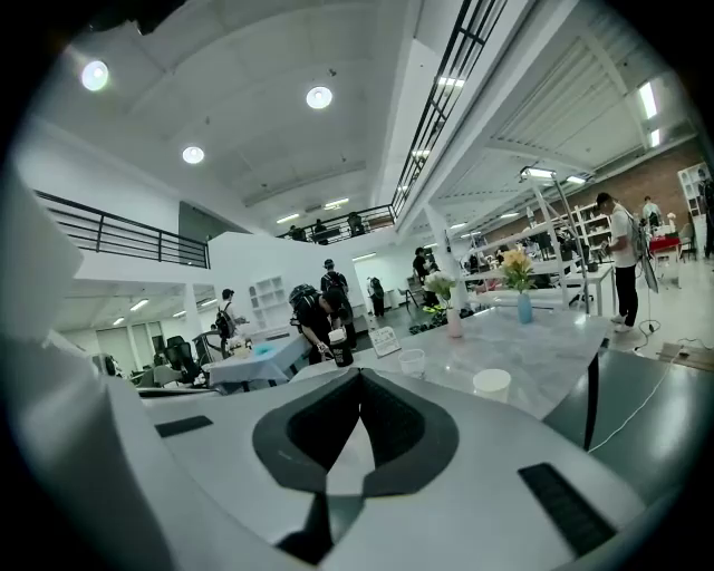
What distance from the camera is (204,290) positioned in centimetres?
346.5

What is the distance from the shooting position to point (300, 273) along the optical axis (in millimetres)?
3740

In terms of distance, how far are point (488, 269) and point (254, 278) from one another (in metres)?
4.957

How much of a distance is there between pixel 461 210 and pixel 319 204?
15.613 feet

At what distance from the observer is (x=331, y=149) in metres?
4.351

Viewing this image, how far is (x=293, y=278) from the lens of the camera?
3.715 metres

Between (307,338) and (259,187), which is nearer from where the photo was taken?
(307,338)

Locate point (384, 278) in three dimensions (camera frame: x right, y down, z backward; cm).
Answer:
(81.2, -32.5, -563.3)

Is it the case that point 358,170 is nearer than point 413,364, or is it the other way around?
point 413,364

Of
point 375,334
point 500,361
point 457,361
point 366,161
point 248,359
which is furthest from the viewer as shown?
point 366,161

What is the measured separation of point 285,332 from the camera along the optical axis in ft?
11.567

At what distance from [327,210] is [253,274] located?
3.689 metres

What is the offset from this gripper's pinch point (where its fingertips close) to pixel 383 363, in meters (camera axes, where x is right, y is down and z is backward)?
(0.099, 0.249, -0.534)

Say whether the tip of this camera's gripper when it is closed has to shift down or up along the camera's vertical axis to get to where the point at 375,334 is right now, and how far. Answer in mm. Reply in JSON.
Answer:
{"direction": "down", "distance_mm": 153}

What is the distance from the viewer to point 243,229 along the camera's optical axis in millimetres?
5298

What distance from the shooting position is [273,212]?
5.828 metres

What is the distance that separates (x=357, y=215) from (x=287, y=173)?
286.8cm

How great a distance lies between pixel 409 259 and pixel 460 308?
9.951 ft

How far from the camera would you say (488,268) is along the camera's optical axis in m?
2.637

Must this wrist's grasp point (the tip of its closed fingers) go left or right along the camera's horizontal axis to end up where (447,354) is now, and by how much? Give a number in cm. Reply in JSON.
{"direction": "right", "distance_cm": 32.2}

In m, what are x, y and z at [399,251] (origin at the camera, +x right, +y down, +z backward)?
(1.365, -1.254, -5.639)

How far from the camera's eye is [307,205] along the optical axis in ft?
19.028

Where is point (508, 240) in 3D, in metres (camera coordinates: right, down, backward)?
(1.843, -0.594, -1.663)

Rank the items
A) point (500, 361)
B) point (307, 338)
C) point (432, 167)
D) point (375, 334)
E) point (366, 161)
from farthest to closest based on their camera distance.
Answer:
1. point (366, 161)
2. point (432, 167)
3. point (307, 338)
4. point (375, 334)
5. point (500, 361)

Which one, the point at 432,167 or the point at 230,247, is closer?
the point at 432,167

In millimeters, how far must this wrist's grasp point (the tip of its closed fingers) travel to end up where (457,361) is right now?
518

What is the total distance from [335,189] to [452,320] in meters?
6.463
